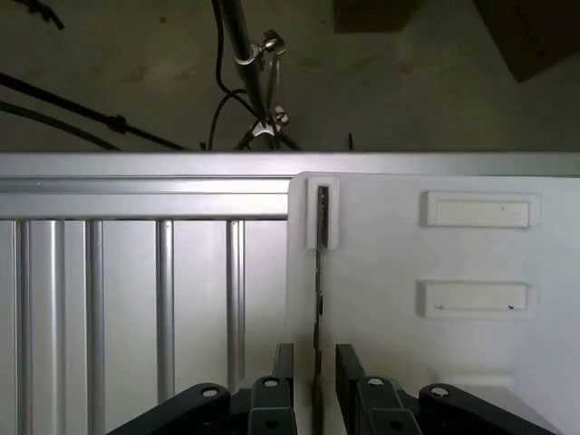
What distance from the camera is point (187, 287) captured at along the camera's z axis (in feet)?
0.655

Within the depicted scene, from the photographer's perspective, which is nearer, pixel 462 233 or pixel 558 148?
pixel 462 233

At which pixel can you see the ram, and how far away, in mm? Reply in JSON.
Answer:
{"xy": [318, 289], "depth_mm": 188}

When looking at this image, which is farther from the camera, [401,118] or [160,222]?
[401,118]

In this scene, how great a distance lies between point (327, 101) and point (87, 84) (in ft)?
2.343

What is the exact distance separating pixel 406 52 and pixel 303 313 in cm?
107.6

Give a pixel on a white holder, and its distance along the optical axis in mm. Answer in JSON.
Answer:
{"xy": [389, 263], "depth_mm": 189}

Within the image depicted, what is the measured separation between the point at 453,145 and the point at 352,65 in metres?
0.376

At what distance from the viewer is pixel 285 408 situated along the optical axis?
8.4cm

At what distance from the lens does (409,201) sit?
18.9 cm

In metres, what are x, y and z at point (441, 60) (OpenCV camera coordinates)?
(0.453, -0.479, 1.049)

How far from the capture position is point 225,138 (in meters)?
1.040

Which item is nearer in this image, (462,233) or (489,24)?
(462,233)

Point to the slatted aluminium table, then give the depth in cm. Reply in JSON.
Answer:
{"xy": [126, 299], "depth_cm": 19.9}

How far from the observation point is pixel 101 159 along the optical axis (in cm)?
19.8

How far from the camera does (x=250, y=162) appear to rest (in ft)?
0.649

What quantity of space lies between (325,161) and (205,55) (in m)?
1.008

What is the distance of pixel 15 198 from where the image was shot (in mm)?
197

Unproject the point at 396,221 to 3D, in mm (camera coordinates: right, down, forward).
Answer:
(57, 0, 189)

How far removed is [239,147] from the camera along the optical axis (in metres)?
0.724
